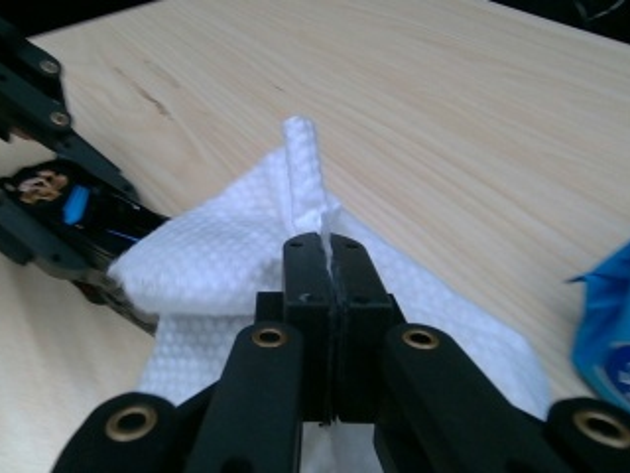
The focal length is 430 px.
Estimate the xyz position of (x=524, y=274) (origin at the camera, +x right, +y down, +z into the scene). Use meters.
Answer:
(0.097, 0.018, 0.207)

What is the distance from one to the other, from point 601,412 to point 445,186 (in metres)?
0.201

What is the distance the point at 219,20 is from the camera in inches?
15.85

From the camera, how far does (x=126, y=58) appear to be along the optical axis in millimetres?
351

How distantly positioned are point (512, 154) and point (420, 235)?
0.307 feet

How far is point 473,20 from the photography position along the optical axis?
0.402 m

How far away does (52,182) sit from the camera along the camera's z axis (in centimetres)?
15.0

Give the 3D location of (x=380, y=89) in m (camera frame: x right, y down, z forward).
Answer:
(0.048, -0.108, 0.319)

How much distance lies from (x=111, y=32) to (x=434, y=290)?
39.6 centimetres

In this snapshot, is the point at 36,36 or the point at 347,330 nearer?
the point at 347,330

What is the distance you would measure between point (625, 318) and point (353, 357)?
11.6 centimetres

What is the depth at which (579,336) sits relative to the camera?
175 millimetres

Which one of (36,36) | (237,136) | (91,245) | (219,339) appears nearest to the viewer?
(219,339)

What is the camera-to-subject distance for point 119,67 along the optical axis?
0.338m

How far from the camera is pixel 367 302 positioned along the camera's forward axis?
0.248ft

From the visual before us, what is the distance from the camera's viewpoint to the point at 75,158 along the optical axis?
154 mm

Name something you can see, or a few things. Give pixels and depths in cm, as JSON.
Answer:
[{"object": "white wipe", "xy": [225, 257], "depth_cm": 10.4}]

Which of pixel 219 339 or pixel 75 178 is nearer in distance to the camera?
pixel 219 339
